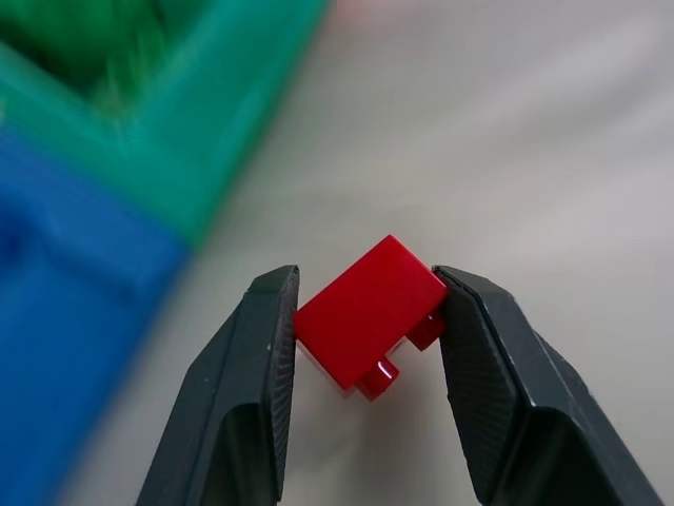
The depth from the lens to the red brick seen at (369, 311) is 3.7 inches.
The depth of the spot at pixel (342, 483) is 3.8 inches.
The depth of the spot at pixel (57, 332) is 4.1 inches.
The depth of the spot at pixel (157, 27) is 7.0 inches.
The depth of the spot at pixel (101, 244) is 4.4 inches.
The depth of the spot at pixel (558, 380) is 2.5 inches.
